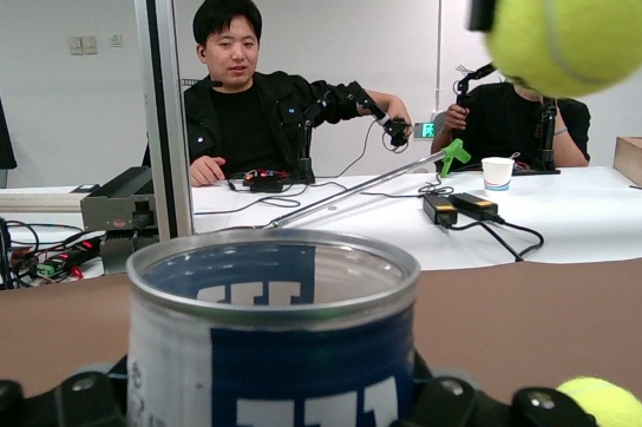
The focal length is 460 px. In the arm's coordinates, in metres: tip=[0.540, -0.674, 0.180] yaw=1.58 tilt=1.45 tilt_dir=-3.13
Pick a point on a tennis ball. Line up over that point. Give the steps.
Tennis ball: pixel (620, 414)
Where the gripper would land: (281, 357)
Gap right in the image ~ 0.210 m
Gap up in the image ~ 0.113 m (measured in the arm's xy plane; from this camera angle, the point appears below the landing spot)
Image right, in the arm's axes = (cos(yaw), sin(yaw)) = (cos(1.58), sin(1.58)) = (-0.009, 1.000)
Image up, in the arm's axes = (-sin(yaw), cos(yaw)) = (-1.000, -0.009)
Move = gap right * image right + gap up * image up = 0.210 * (-0.009, 1.000) + 0.113 * (-1.000, -0.009) = (-0.115, 0.209) m
Target = tip + move = (0.540, -0.674) + (-0.115, 0.209) = (0.425, -0.465) m
Distance to move = sqrt((-0.115)**2 + 0.209**2) = 0.239 m
Lined up before moving (within 0.02 m)? 0.239 >= 0.02, so no
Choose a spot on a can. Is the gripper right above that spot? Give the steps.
Can: pixel (272, 343)
Where the gripper would land: (281, 357)
Gap right in the image ~ 0.004 m
Gap up in the image ~ -0.067 m (measured in the arm's xy plane; from this camera angle, the point appears above the landing spot)
Image right, in the arm's axes = (cos(yaw), sin(yaw)) = (cos(1.58), sin(1.58)) = (-0.009, 1.000)
Image up, in the arm's axes = (-sin(yaw), cos(yaw)) = (-1.000, -0.009)
Move = gap right * image right + gap up * image up = 0.004 * (-0.009, 1.000) + (-0.067) * (-1.000, -0.009) = (0.067, 0.005) m
Target = tip + move = (0.540, -0.674) + (0.067, 0.005) = (0.607, -0.669) m
Distance to move = sqrt(0.067**2 + 0.005**2) = 0.067 m
Lined up (within 0.02 m)? 0.067 >= 0.02, so no
